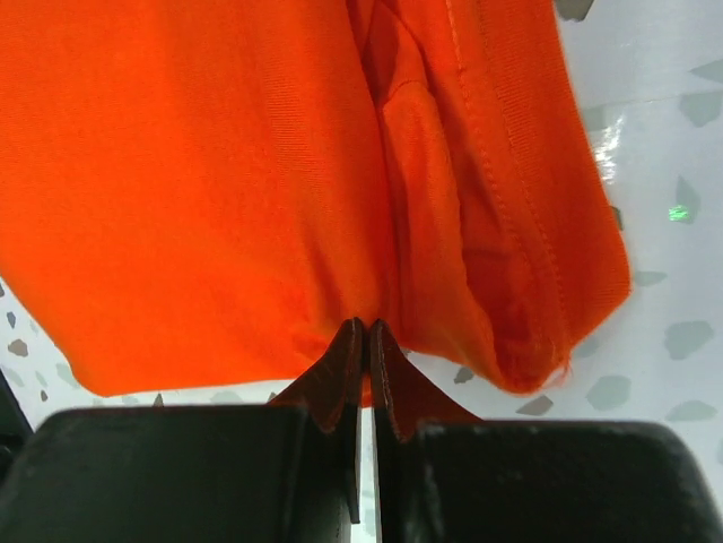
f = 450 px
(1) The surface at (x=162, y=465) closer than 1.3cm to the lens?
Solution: no
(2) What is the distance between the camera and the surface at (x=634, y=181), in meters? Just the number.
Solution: 0.125
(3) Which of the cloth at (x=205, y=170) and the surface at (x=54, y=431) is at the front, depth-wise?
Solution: surface at (x=54, y=431)
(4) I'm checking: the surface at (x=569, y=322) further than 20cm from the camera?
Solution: no
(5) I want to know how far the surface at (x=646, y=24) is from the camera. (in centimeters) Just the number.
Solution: 11.0
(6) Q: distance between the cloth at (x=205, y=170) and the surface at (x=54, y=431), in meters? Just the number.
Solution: 0.139
